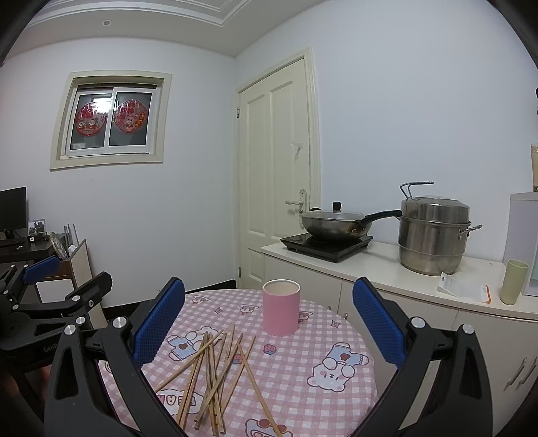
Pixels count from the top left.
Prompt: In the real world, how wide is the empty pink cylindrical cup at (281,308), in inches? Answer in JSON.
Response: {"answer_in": 3.1}

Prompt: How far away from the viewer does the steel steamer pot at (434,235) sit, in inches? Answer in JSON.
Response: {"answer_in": 18.5}

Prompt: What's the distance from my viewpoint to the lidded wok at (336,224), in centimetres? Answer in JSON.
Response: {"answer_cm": 73.3}

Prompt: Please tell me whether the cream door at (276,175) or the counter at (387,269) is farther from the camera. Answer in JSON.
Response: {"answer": "cream door"}

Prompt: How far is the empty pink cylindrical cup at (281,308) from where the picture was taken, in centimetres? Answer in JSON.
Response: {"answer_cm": 39.0}

